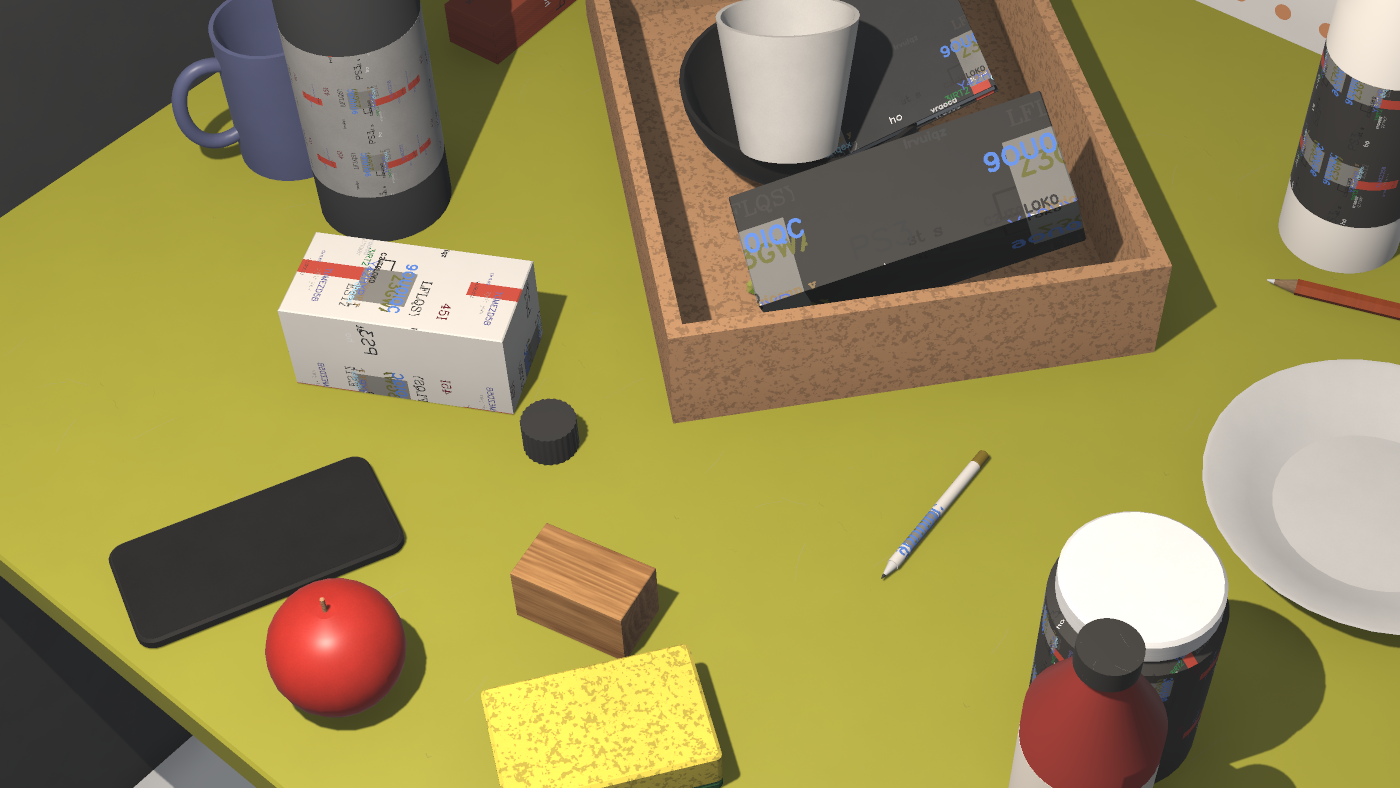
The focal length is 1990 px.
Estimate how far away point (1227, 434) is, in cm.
115.1
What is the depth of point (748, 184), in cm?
132.8
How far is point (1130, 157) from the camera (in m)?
1.339
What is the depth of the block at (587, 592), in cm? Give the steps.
True span: about 7.9 cm
Endpoints: (518, 562), (651, 620)
Apparent span = sqrt((651 - 518)^2 + (620 - 562)^2) = 145 px
Depth = focal length * true span / apparent span = 1990 * 7.9 / 145 = 108.4 cm
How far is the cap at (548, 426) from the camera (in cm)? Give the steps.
True span: about 3.9 cm
Endpoints: (545, 399), (554, 464)
Apparent span = sqrt((554 - 545)^2 + (464 - 399)^2) = 66 px
Depth = focal length * true span / apparent span = 1990 * 3.9 / 66 = 117.6 cm
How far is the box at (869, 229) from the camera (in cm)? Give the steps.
True span: about 19.4 cm
Endpoints: (748, 270), (1065, 164)
Apparent span = sqrt((1065 - 748)^2 + (270 - 164)^2) = 334 px
Depth = focal length * true span / apparent span = 1990 * 19.4 / 334 = 115.6 cm
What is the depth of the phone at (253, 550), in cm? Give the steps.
True span: about 15.6 cm
Endpoints: (124, 601), (386, 498)
Apparent span = sqrt((386 - 124)^2 + (601 - 498)^2) = 282 px
Depth = focal length * true span / apparent span = 1990 * 15.6 / 282 = 110.1 cm
